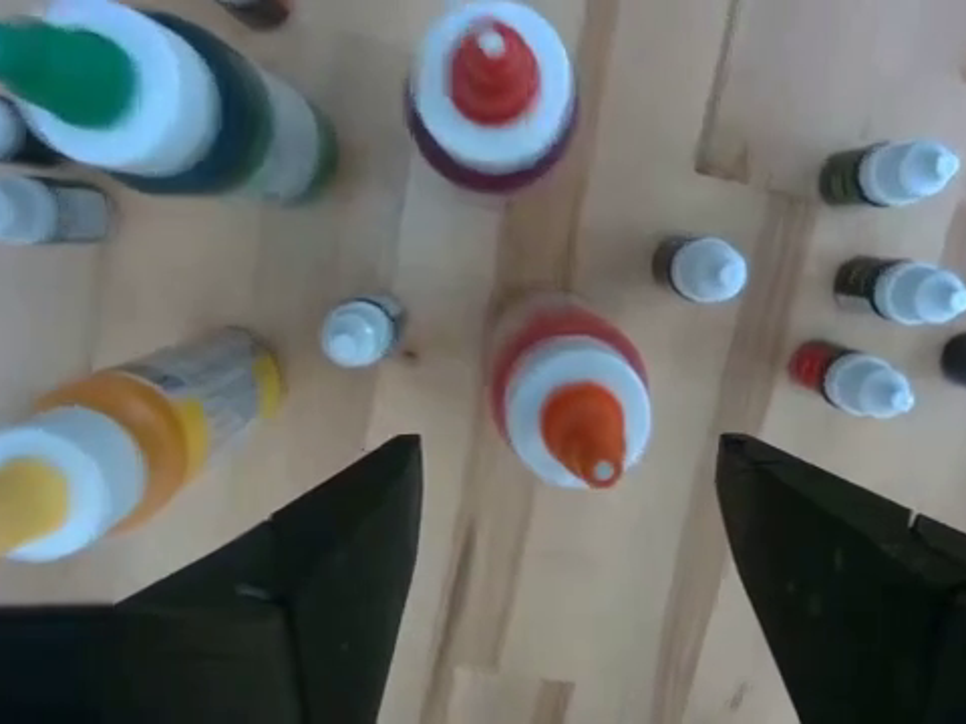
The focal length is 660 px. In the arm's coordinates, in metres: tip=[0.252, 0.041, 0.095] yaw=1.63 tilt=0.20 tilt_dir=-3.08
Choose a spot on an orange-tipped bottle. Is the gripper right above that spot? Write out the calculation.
Orange-tipped bottle: at (568, 371)
Where the gripper would land: (583, 471)
Gap right in the picture ≈ -0.002 m
Gap up in the picture ≈ 0.014 m
Picture right, in the arm's axes = (cos(yaw), sin(yaw)) = (cos(1.63), sin(1.63)) = (-0.059, 0.998)
Picture up, in the arm's axes = (-sin(yaw), cos(yaw)) = (-0.998, -0.059)
Move = gap right × picture right + gap up × picture up = -0.002 × (-0.059, 0.998) + 0.014 × (-0.998, -0.059) = (-0.014, -0.003) m
Target = tip + move = (0.252, 0.041) + (-0.014, -0.003) = (0.238, 0.038) m
Length of the move = √((-0.014)² + (-0.003)²) = 0.014 m
Lined up (within 0.02 m)? 0.014 < 0.02, so yes
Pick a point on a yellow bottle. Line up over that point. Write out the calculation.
Yellow bottle: at (67, 479)
Where the gripper would land: (583, 471)
Gap right in the picture ≈ -0.093 m
Gap up in the picture ≈ -0.005 m
Picture right, in the arm's axes = (cos(yaw), sin(yaw)) = (cos(1.63), sin(1.63)) = (-0.059, 0.998)
Picture up, in the arm's axes = (-sin(yaw), cos(yaw)) = (-0.998, -0.059)
Move = gap right × picture right + gap up × picture up = -0.093 × (-0.059, 0.998) + (-0.005) × (-0.998, -0.059) = (0.010, -0.093) m
Target = tip + move = (0.252, 0.041) + (0.010, -0.093) = (0.262, -0.052) m
Length of the move = √(0.010² + (-0.093)²) = 0.094 m
Lined up already (within 0.02 m)? 0.094 ≥ 0.02, so no
